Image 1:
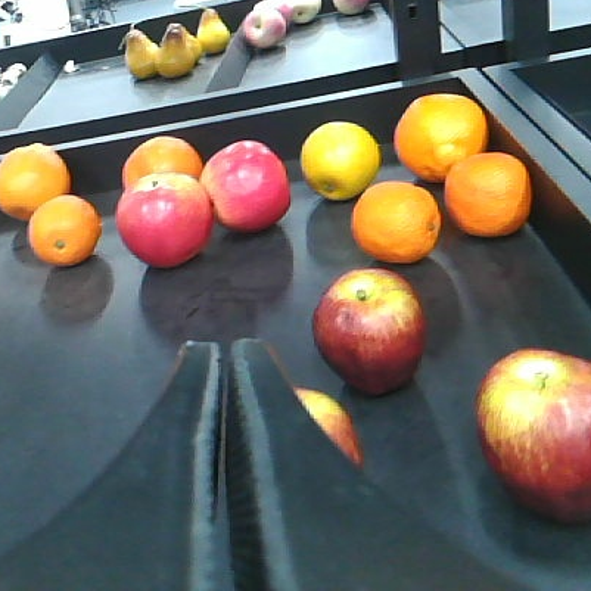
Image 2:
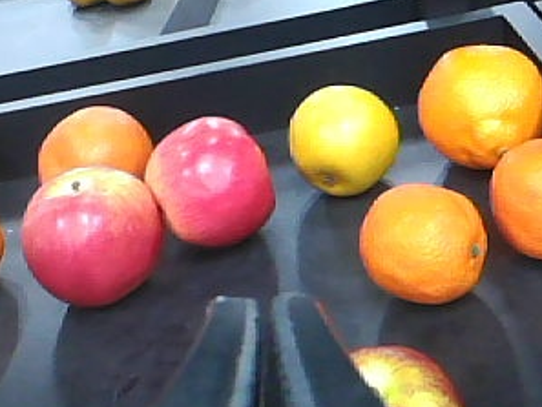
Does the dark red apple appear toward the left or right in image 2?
left
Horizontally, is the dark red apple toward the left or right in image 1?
right
